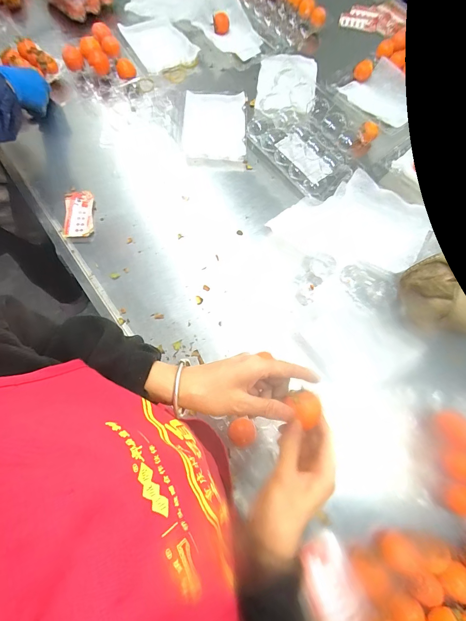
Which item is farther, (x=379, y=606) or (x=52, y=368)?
(x=379, y=606)

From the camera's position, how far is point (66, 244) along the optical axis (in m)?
0.611

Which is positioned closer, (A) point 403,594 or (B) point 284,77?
(A) point 403,594

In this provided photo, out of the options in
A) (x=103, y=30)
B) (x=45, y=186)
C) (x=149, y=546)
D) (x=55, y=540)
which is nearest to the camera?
(x=55, y=540)

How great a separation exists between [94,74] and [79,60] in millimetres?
38

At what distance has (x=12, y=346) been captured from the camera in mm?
219

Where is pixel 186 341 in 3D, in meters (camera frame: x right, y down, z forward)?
(-0.086, 0.057, 0.562)

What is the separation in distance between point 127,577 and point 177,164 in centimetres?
70.6

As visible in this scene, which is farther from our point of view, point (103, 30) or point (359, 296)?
point (103, 30)

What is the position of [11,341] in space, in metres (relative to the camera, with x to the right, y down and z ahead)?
(-0.161, 0.023, 0.220)

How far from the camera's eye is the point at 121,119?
0.694 meters

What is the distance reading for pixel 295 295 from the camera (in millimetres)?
559

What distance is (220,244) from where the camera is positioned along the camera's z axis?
0.622 metres

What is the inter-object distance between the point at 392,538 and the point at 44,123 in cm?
109.4

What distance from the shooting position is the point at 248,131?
67.7 cm

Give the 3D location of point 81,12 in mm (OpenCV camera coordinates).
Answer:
(-388, -762, 772)

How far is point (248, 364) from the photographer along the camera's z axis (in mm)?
328

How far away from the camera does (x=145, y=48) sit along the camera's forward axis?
79.1 centimetres

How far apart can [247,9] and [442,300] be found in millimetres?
940

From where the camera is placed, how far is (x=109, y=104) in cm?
71.2

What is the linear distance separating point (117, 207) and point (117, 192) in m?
0.036

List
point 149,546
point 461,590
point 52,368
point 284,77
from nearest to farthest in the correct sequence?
point 149,546 → point 52,368 → point 461,590 → point 284,77

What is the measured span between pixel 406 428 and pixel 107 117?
0.882 metres
